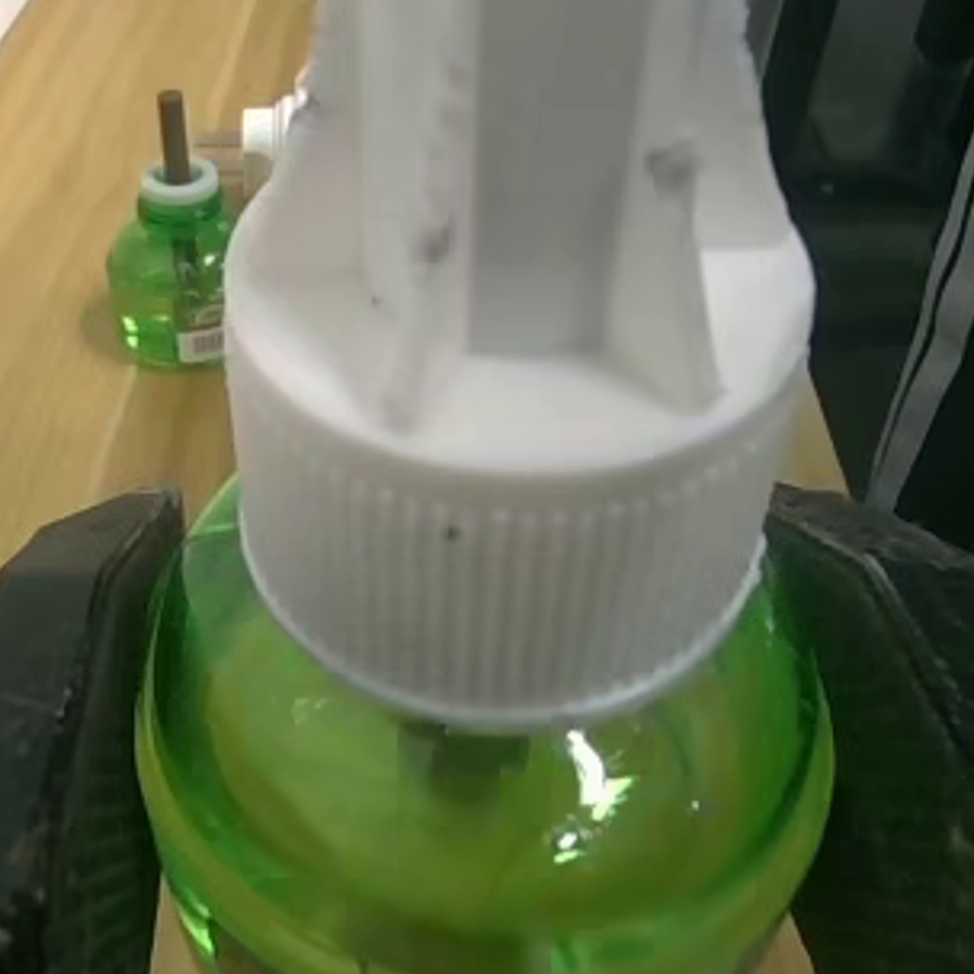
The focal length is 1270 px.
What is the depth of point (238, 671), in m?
0.070
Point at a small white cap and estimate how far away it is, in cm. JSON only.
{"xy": [520, 289], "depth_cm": 5.9}
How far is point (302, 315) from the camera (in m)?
0.062
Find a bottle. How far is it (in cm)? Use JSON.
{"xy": [485, 722], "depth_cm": 6.2}
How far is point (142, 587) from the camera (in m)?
0.079
